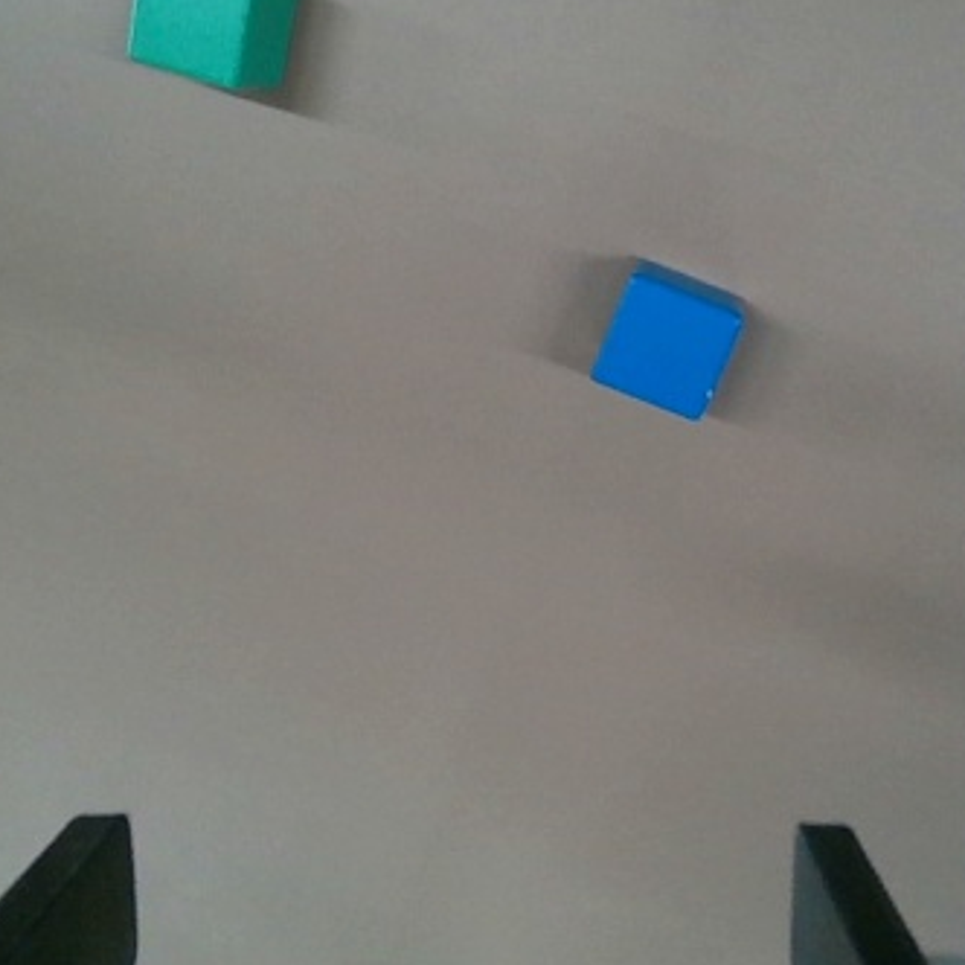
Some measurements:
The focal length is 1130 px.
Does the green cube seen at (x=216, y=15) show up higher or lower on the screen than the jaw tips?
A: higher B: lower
A: higher

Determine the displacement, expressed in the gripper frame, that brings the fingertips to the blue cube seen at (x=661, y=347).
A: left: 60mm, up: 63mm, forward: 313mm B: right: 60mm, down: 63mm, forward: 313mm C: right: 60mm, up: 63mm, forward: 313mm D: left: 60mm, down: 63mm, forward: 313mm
C: right: 60mm, up: 63mm, forward: 313mm

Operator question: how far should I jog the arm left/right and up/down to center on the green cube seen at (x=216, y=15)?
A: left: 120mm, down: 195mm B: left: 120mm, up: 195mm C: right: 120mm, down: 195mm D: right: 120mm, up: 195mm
B: left: 120mm, up: 195mm

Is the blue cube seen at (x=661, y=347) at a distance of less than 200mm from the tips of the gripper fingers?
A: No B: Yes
A: No

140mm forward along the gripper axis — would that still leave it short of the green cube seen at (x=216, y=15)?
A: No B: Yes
B: Yes

